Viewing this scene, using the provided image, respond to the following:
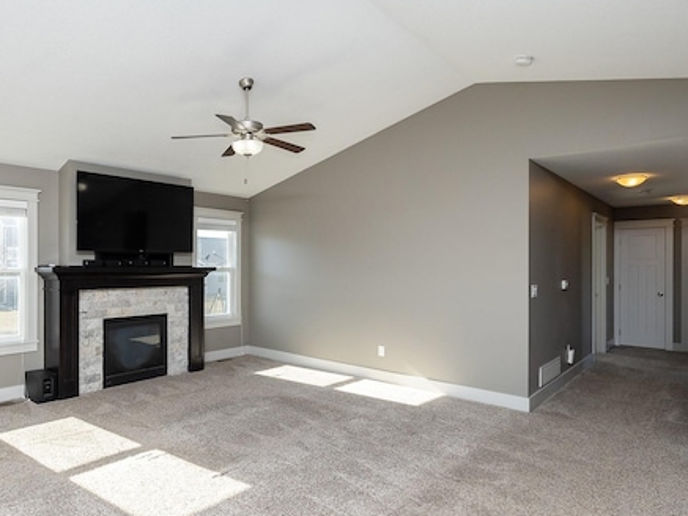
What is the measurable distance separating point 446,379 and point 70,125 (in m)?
4.55

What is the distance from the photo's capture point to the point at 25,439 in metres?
3.49

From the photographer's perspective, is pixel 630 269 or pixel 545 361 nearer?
pixel 545 361

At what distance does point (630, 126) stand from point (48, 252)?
5.73 meters

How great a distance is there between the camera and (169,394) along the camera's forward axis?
495cm

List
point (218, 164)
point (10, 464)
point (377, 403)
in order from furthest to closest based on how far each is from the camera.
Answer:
point (218, 164) > point (377, 403) > point (10, 464)

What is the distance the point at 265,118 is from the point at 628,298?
6.89m

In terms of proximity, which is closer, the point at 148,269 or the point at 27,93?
the point at 27,93

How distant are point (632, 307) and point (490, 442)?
584 cm

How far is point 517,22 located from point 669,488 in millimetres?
3139

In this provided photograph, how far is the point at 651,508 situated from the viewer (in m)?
2.95

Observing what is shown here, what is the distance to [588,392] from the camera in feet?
18.1

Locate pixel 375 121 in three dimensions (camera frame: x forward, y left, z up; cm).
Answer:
(548, -32, 152)

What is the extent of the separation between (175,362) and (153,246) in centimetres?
150

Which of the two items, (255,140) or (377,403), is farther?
(377,403)

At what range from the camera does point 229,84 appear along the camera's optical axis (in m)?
4.13

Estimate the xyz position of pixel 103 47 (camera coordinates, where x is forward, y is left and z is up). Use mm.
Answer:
(3347, 1769, 1540)

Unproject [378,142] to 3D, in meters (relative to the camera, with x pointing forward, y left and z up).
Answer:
(5.78, -0.38, 1.36)

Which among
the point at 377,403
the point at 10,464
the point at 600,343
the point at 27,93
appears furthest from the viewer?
the point at 600,343

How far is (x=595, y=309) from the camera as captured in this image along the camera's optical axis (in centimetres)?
759

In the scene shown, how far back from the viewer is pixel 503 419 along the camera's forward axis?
14.8ft

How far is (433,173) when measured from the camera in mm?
5371

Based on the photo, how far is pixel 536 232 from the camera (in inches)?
196
